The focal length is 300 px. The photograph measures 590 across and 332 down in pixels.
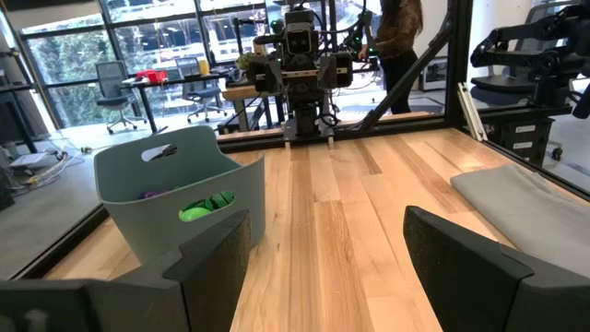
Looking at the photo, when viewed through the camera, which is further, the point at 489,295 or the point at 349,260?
the point at 349,260

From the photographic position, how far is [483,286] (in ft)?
0.216

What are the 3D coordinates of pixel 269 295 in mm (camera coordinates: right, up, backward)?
(-30, -132, -312)

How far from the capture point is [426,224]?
0.089 meters

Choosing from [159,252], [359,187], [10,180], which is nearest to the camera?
[159,252]

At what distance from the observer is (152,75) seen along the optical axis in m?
4.212

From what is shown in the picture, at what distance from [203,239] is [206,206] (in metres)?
0.279

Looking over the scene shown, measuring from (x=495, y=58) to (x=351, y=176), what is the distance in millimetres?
577

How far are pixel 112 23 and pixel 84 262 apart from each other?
193.69 inches

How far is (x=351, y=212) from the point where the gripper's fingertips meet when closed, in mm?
341

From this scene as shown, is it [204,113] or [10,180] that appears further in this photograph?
[204,113]

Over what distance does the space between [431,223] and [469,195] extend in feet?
1.305

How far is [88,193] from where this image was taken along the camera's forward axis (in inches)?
114.46

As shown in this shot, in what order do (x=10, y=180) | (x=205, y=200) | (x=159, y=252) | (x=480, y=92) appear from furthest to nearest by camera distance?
1. (x=10, y=180)
2. (x=480, y=92)
3. (x=205, y=200)
4. (x=159, y=252)

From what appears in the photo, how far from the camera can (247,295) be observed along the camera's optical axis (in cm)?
31.5

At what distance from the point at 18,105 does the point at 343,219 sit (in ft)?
15.901

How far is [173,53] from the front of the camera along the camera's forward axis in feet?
14.157

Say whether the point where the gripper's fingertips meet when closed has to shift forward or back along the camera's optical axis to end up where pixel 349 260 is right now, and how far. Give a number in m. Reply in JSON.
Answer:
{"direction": "forward", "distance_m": 0.237}

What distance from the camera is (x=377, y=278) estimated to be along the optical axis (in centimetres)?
31.6

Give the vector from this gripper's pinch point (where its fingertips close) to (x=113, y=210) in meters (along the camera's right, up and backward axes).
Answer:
(-0.185, -0.020, -0.172)

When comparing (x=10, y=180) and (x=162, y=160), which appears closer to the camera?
(x=162, y=160)

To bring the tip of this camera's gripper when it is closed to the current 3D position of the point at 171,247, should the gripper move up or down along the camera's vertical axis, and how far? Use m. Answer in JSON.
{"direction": "down", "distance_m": 0.064}

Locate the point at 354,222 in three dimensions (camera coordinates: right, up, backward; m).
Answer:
(0.079, -0.074, -0.417)

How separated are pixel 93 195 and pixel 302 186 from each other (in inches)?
119.97

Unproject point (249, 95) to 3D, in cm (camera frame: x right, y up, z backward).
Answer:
(-32.4, 49.4, -199.6)

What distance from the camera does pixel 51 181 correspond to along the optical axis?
333.3cm

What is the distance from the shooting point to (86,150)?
13.173 ft
